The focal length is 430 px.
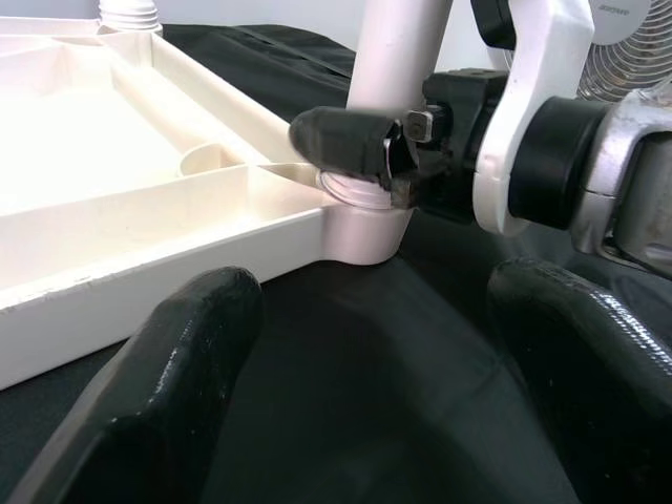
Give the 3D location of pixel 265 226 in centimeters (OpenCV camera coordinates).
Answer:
(-3.2, -1.1, 18.3)

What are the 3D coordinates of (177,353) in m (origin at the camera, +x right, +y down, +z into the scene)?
(-0.024, 0.015, 0.062)

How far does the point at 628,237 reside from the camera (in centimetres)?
13.2

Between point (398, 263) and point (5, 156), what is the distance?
0.241 meters

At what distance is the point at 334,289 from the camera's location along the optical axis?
234mm

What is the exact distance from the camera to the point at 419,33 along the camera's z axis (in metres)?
0.169

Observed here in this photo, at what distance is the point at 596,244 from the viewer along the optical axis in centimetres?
13.7

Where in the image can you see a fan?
(630, 47)

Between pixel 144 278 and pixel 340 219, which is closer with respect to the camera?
pixel 144 278

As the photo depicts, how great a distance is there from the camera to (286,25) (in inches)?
24.97

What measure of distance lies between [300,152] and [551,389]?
0.156 metres

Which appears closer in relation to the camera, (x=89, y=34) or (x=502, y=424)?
(x=502, y=424)

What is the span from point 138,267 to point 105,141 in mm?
177

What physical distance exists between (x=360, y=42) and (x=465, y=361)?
0.508 feet

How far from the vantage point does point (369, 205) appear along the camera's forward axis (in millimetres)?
208

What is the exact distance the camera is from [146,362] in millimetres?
60

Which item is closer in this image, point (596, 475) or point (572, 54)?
point (596, 475)

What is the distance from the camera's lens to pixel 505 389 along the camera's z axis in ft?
0.653
